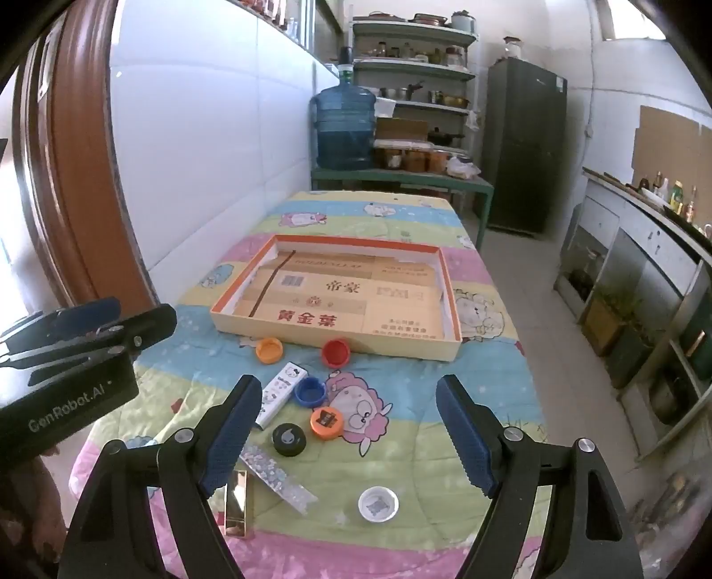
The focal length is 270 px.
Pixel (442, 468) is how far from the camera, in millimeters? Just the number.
198
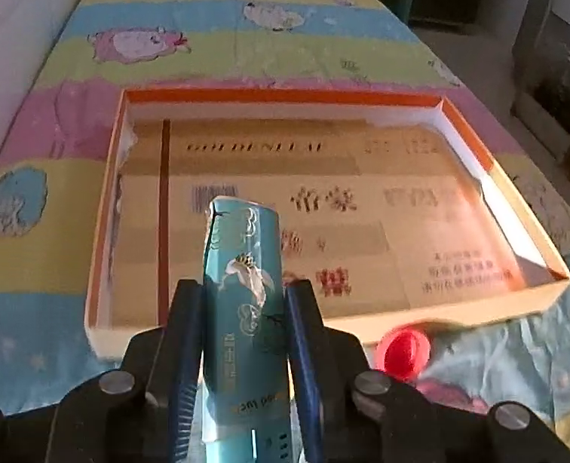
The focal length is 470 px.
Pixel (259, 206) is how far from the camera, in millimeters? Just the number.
136
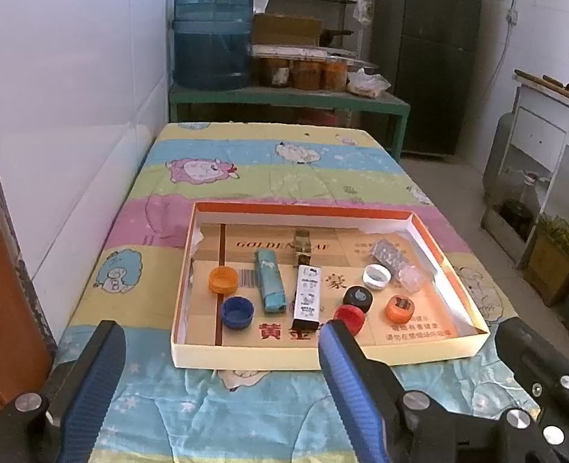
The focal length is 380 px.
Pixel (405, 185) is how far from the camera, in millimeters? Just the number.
658
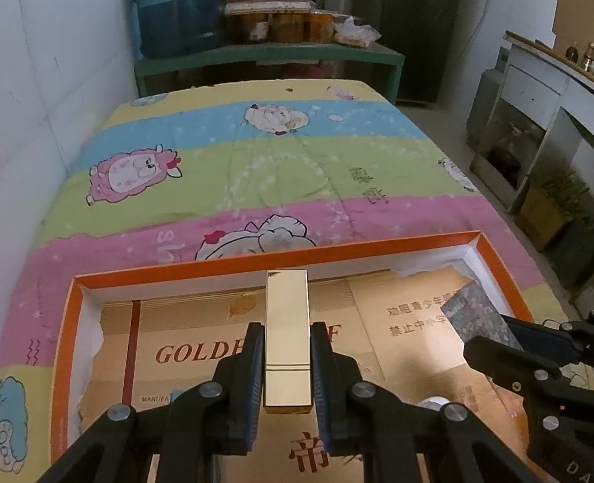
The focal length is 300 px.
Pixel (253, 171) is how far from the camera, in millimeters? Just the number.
294
